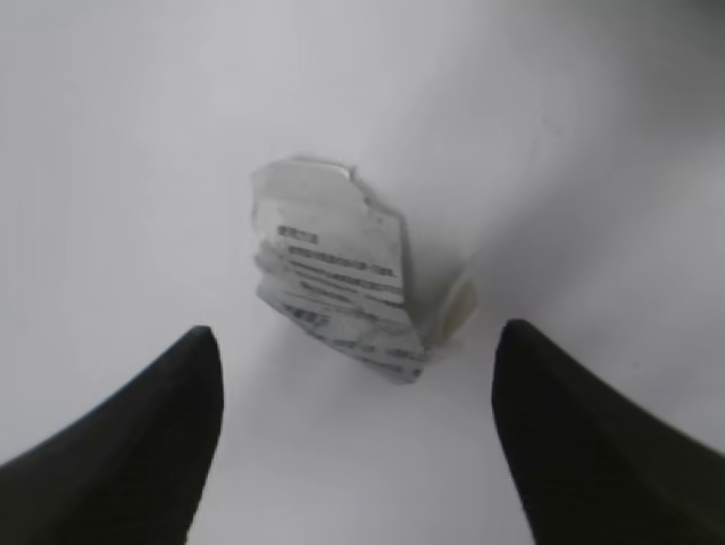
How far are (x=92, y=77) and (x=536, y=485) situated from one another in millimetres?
158

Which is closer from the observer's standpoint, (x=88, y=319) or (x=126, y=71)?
(x=126, y=71)

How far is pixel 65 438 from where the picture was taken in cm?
8.0

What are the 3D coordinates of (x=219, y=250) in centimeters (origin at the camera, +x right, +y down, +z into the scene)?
(-4.6, -0.7, 17.9)

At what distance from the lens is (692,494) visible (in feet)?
0.210

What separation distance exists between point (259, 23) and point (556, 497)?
137 mm

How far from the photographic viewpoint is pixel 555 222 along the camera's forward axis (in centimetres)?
16.9

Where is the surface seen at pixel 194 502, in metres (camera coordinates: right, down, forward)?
(-0.032, 0.043, 0.108)

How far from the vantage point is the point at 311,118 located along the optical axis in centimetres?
16.3

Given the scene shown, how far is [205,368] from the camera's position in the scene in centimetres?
10.9

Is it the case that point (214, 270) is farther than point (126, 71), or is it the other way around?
point (214, 270)

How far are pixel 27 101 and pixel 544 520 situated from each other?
0.576 feet

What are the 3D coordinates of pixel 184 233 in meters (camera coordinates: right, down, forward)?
(-0.057, -0.012, 0.178)

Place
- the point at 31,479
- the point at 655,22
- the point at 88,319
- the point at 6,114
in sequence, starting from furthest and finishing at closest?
the point at 88,319 → the point at 6,114 → the point at 655,22 → the point at 31,479

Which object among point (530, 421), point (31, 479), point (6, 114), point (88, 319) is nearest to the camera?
point (31, 479)

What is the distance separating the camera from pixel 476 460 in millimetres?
201

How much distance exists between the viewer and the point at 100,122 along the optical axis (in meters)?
0.167

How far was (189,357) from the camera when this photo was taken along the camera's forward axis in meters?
0.102

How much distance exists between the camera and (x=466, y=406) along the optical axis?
0.635 ft

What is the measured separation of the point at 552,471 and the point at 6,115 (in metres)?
0.177

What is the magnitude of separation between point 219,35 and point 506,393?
0.401ft

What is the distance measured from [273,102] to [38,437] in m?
0.152
